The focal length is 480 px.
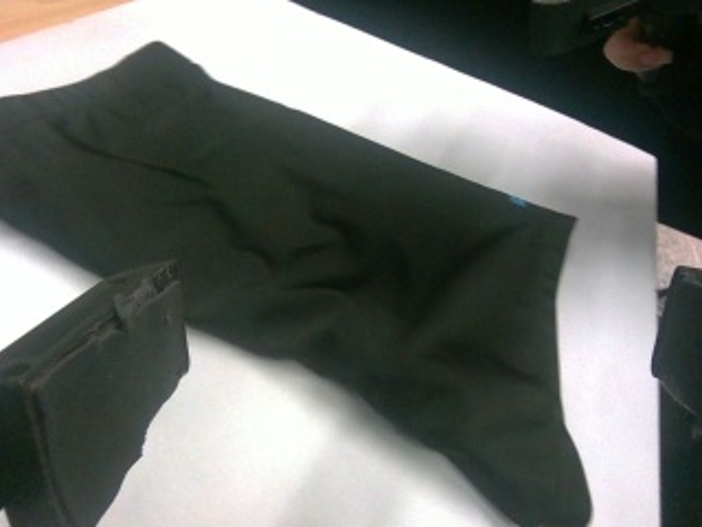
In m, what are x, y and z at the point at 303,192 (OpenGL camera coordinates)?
(-0.029, 0.045, -0.302)

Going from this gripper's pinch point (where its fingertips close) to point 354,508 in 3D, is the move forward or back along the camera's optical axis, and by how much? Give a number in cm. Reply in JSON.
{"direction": "forward", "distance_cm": 7.9}

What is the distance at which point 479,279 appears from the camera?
28.2 centimetres

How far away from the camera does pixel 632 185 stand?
0.40 meters

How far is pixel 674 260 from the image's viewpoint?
4.029ft

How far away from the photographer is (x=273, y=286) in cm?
24.6

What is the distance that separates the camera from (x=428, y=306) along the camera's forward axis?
0.26 meters

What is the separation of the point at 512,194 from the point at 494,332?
139mm

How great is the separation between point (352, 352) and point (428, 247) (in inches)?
3.96

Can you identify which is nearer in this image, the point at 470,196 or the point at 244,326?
the point at 244,326

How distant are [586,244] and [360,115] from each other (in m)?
0.20

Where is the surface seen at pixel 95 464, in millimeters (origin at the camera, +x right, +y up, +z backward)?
(-35, -28, -67)

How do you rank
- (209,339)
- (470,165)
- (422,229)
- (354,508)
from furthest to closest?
(470,165), (422,229), (209,339), (354,508)

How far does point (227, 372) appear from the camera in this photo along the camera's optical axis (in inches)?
8.61

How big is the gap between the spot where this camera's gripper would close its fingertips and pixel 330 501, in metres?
0.12

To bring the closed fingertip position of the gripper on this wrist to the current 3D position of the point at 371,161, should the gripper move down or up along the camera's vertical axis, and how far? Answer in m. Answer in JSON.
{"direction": "up", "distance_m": 0.074}

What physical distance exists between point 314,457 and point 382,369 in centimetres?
4.8

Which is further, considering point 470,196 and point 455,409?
point 470,196

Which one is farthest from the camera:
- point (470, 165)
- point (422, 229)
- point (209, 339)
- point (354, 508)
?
point (470, 165)

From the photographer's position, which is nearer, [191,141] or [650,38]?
[650,38]

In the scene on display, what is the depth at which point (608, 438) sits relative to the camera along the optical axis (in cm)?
23.3

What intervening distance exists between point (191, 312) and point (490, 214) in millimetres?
203

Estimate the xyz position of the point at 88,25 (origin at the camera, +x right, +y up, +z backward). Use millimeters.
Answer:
(-220, 200, -409)

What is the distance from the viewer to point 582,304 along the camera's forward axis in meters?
0.29

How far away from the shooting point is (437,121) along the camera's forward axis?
40.2 centimetres

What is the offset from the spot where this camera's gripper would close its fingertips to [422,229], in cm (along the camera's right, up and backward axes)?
(3.0, 2.4, -19.2)

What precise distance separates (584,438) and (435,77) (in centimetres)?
34.9
